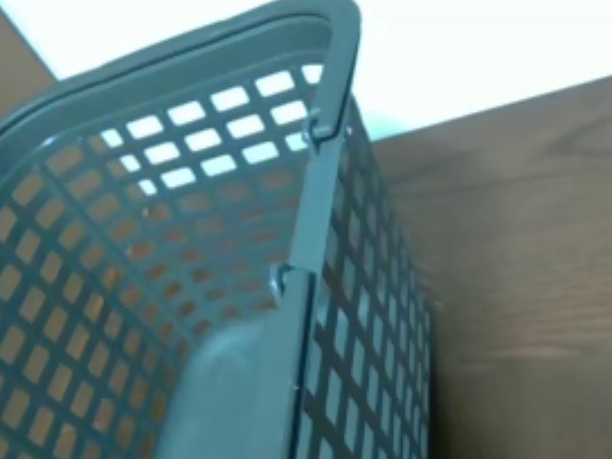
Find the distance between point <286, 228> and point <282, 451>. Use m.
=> 0.380 metres.
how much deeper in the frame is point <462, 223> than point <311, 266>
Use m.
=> 0.391 metres.
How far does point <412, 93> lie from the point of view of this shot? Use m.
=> 0.805 metres.
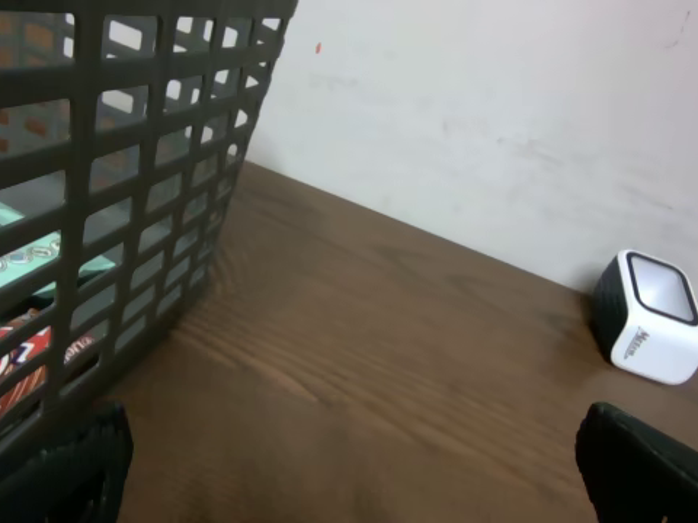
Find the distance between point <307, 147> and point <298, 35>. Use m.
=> 0.133 metres.
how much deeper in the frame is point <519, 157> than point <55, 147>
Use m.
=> 0.415 metres.
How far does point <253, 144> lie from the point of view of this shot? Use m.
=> 0.632 metres.
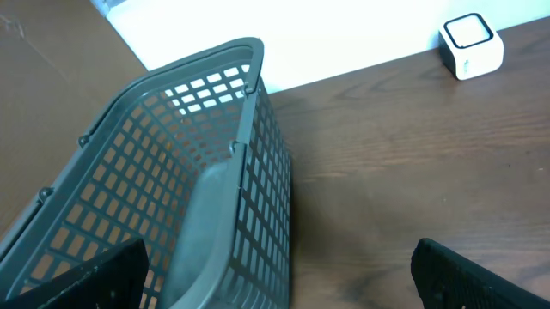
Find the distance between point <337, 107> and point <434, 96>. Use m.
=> 0.210 metres.
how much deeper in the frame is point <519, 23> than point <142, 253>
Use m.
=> 0.541 metres.
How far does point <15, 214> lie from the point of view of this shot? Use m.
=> 0.434 metres.
